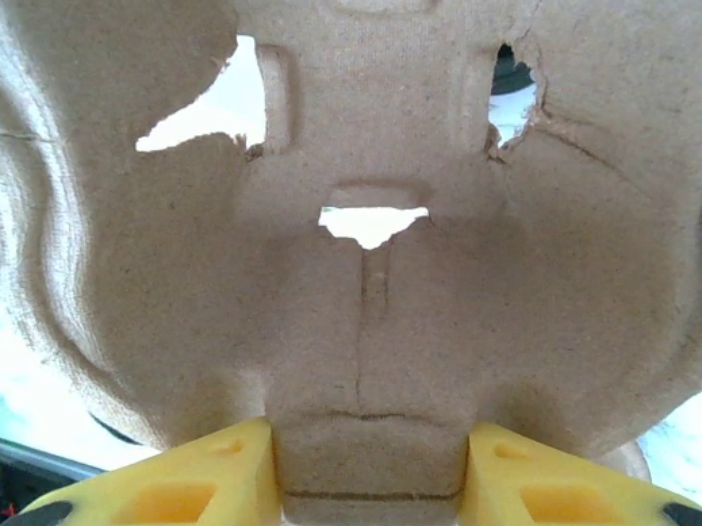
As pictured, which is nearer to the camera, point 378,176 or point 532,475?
point 532,475

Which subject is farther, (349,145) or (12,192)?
(349,145)

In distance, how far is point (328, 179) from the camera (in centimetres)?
10.2

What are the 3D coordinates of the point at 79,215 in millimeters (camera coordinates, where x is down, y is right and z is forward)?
(-6, -36, 72)

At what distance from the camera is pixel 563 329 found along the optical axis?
8.8 centimetres

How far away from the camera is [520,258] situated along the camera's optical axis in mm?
96

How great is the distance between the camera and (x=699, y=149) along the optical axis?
6.7cm

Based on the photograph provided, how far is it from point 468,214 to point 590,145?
27 mm

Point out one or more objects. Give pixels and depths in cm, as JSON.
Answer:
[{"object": "brown moulded cup carrier", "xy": [380, 118], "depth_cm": 9.5}]

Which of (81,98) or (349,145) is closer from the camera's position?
(81,98)

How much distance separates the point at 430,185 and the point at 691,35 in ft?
0.157

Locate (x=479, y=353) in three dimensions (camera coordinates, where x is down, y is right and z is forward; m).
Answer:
(0.015, 0.022, 0.089)

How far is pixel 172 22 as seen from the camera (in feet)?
0.257

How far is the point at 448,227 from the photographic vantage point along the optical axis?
10.3 centimetres

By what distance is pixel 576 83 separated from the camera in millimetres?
78

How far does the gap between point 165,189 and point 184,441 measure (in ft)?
0.136

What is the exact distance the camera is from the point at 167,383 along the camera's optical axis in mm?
88
